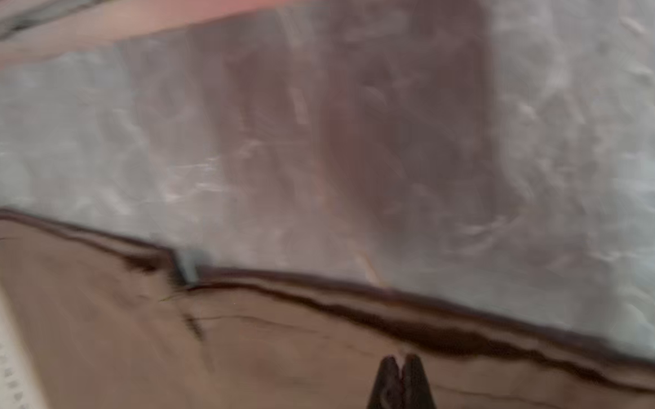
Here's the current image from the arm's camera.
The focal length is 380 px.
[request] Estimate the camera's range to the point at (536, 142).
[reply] ~3.4 in.
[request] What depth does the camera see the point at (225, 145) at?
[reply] ~5.9 in.
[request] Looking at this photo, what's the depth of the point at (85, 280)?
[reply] ~9.6 in.
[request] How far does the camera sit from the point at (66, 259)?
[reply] ~9.8 in.
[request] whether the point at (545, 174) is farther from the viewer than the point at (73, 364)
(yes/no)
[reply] No.
